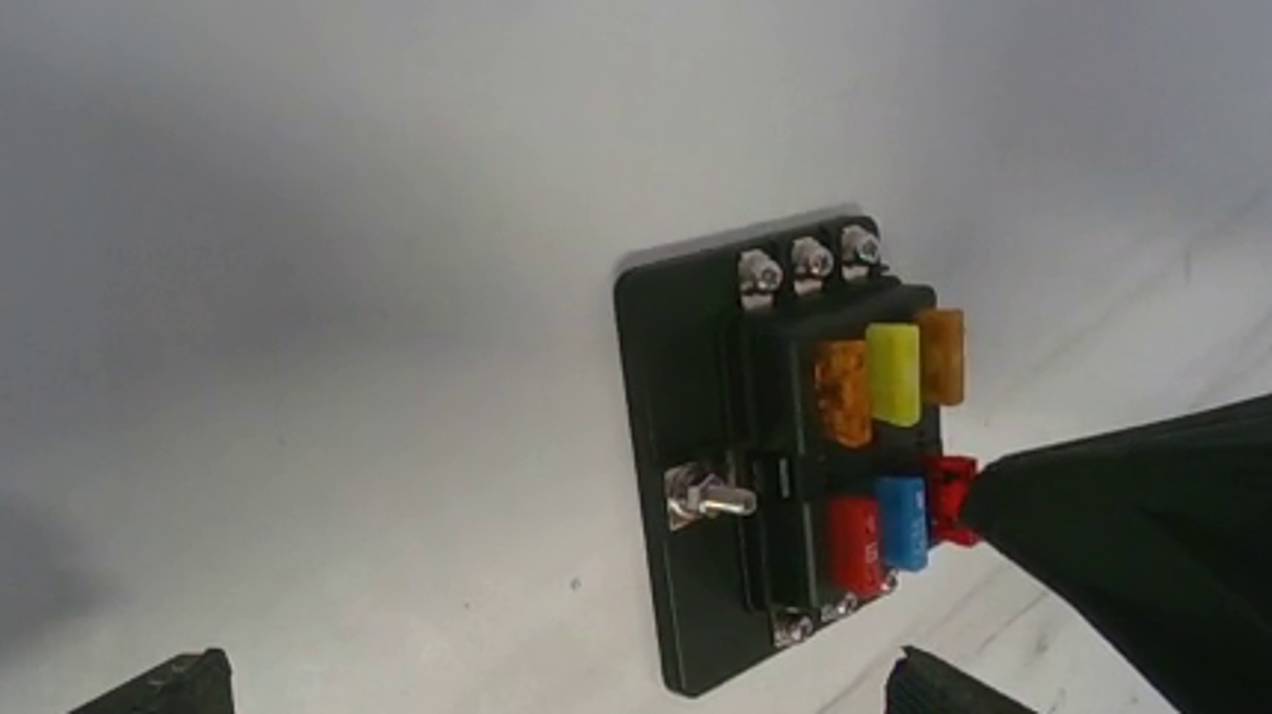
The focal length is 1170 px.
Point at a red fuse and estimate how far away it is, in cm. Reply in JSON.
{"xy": [858, 567], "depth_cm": 21.1}
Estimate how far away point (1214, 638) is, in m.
0.193
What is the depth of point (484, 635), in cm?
19.6
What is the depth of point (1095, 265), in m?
0.296
